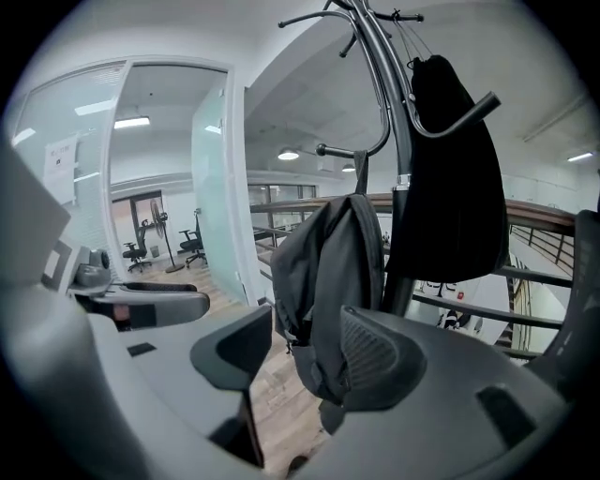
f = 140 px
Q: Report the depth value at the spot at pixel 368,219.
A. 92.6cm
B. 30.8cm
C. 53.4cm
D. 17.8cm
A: D
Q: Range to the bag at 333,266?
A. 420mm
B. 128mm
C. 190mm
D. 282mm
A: C
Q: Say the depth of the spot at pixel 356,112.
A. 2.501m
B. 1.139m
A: A
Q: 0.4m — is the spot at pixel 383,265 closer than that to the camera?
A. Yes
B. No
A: A
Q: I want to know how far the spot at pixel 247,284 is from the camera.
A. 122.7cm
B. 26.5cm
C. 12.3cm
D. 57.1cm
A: A
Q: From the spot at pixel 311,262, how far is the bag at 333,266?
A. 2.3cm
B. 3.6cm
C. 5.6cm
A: B
